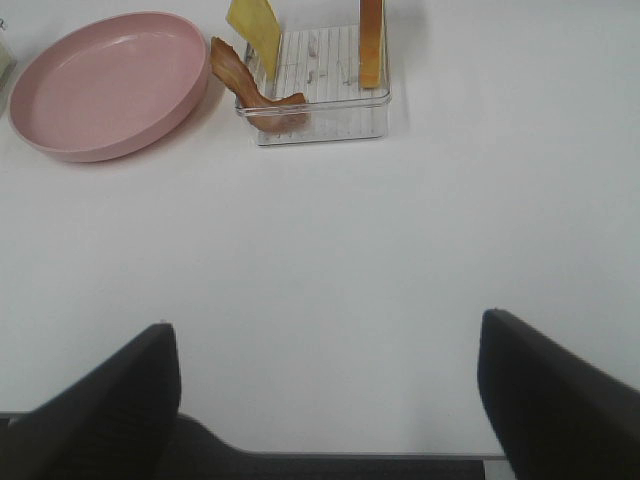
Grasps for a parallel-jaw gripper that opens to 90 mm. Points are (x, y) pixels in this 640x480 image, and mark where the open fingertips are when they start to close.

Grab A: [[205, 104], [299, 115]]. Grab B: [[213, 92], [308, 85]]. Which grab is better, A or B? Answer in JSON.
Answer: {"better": "B", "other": "slips"}

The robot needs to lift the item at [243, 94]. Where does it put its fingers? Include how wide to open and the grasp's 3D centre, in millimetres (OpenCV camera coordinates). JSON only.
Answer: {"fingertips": [[293, 141], [305, 89]], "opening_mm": 66, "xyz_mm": [-18, -97, 452]}

